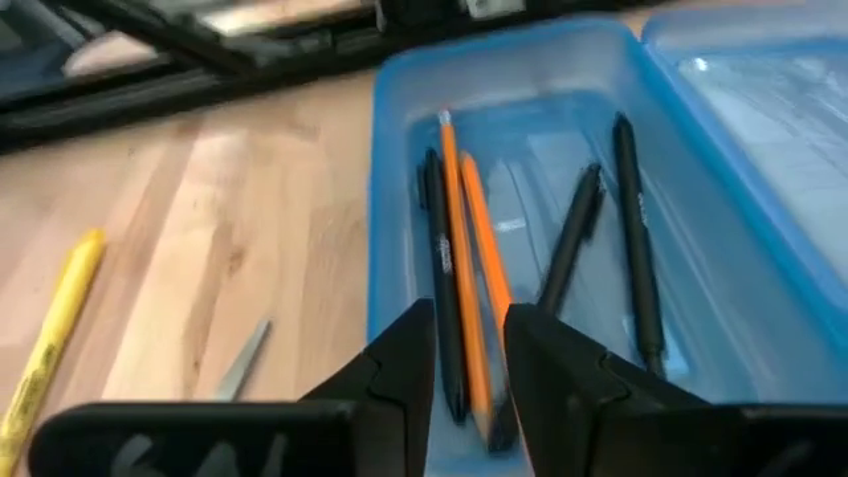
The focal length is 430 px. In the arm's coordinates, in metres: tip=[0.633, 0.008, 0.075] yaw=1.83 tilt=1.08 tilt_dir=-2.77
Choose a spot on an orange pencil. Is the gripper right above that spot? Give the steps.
Orange pencil: pixel (472, 325)
Going straight down, the gripper lands at: (491, 396)
Error right in the image ≈ -0.004 m
Error up in the image ≈ 0.027 m
Image right, in the arm's axes = (cos(yaw), sin(yaw)) = (cos(1.83), sin(1.83)) = (-0.256, 0.967)
Image up, in the arm's axes = (-sin(yaw), cos(yaw)) = (-0.967, -0.256)
Move = error right × image right + error up × image up = -0.004 × (-0.256, 0.967) + 0.027 × (-0.967, -0.256) = (-0.025, -0.011) m
New position = tip + move = (0.633, 0.008) + (-0.025, -0.011) = (0.608, -0.003) m
Distance to move = √((-0.025)² + (-0.011)²) = 0.027 m
Lined up (within 0.02 m)? 0.027 ≥ 0.02, so no
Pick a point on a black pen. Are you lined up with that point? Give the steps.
Black pen: pixel (433, 199)
Going straight down, the gripper lands at: (491, 396)
Error right in the image ≈ -0.018 m
Error up in the image ≈ 0.095 m
Image right, in the arm's axes = (cos(yaw), sin(yaw)) = (cos(1.83), sin(1.83)) = (-0.256, 0.967)
Image up, in the arm's axes = (-sin(yaw), cos(yaw)) = (-0.967, -0.256)
Move = error right × image right + error up × image up = -0.018 × (-0.256, 0.967) + 0.095 × (-0.967, -0.256) = (-0.087, -0.042) m
New position = tip + move = (0.633, 0.008) + (-0.087, -0.042) = (0.546, -0.034) m
Distance to move = √((-0.087)² + (-0.042)²) = 0.097 m
Lined up (within 0.02 m)? 0.097 ≥ 0.02, so no
